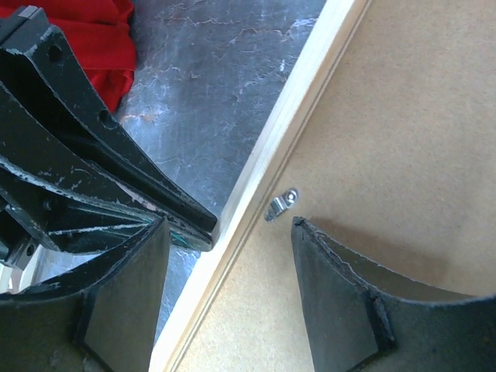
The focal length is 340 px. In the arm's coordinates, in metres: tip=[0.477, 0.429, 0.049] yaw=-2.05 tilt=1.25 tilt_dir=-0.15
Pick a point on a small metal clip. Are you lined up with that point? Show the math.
Small metal clip: at (282, 201)
Where the gripper would land if lowered straight down: (268, 229)
Gap right in the image ≈ 0.011 m
Gap up in the image ≈ 0.012 m
Image right, in the arm's axes = (cos(yaw), sin(yaw)) = (cos(-2.05), sin(-2.05)) = (-0.461, -0.887)
Image up, in the arm's axes = (-sin(yaw), cos(yaw)) = (0.887, -0.461)
Move = gap right × image right + gap up × image up = 0.011 × (-0.461, -0.887) + 0.012 × (0.887, -0.461) = (0.006, -0.015) m
Target = tip + move = (0.477, 0.429) + (0.006, -0.015) = (0.483, 0.414) m
Distance to move = √(0.006² + (-0.015)²) = 0.016 m
Lined up (within 0.02 m)? 0.016 < 0.02, so yes
